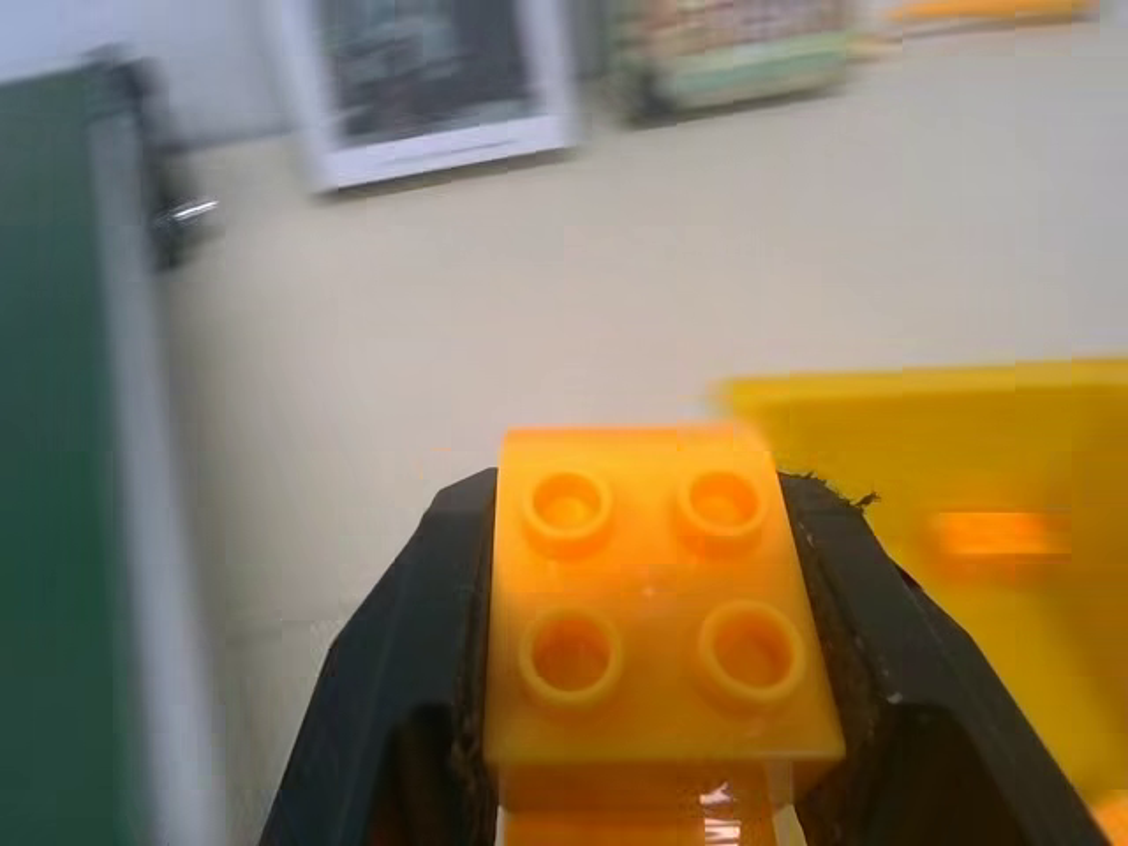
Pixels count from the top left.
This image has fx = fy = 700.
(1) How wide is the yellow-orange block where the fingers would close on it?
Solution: About 3.2 cm
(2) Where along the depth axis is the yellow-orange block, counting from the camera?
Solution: About 6.9 cm
